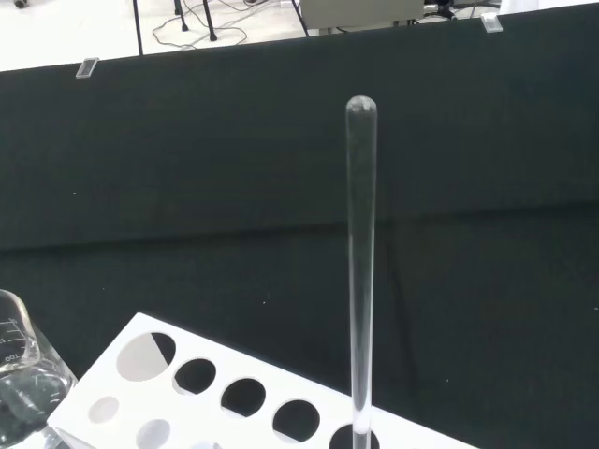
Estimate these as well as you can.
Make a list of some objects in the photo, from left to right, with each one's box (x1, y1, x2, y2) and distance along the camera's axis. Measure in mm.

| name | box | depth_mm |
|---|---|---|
| glass beaker | [0, 290, 76, 449] | 314 |
| white test tube rack | [49, 313, 473, 449] | 276 |
| clear plastic clip | [76, 58, 99, 79] | 731 |
| glass test tube | [346, 96, 377, 449] | 147 |
| clear plastic clip | [480, 13, 503, 33] | 690 |

